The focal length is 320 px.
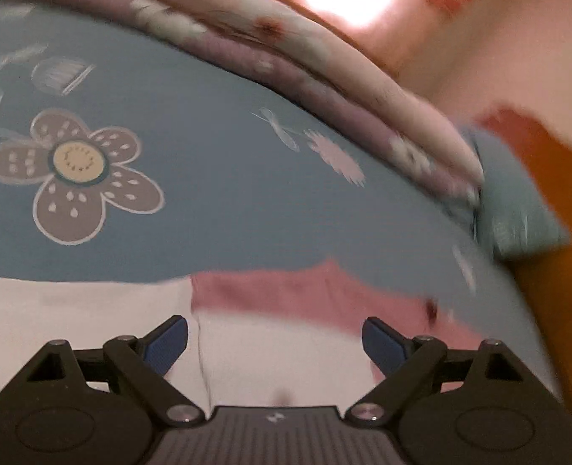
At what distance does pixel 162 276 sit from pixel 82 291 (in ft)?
0.209

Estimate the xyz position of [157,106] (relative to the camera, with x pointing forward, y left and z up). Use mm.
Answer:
(365, 166, 167)

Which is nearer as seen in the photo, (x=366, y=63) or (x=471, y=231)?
(x=366, y=63)

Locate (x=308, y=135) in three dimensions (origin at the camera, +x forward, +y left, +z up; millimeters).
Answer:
(586, -44, 187)

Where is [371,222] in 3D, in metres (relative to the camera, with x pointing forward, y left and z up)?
(0.480, -0.134, 0.017)

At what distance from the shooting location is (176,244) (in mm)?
242

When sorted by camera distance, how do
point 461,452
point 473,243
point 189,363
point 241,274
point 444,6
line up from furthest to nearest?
point 444,6 > point 473,243 > point 241,274 > point 189,363 > point 461,452

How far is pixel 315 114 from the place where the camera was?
730 mm

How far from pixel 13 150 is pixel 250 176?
26.7cm

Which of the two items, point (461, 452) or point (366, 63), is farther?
point (366, 63)

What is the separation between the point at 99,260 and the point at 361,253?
1.006ft

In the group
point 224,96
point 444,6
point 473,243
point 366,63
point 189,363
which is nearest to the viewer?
point 189,363

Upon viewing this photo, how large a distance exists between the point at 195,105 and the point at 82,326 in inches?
14.56

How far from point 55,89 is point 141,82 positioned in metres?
0.140

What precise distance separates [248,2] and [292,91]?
0.240 meters

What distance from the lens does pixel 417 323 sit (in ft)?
1.171

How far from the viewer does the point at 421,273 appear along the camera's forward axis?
0.468 metres

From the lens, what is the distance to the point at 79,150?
0.790 feet

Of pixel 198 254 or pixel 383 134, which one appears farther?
pixel 383 134

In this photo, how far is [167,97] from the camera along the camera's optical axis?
398mm

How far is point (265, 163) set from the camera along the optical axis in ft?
1.356

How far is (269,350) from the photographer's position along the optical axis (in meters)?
0.211

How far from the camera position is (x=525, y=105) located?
4.130 ft
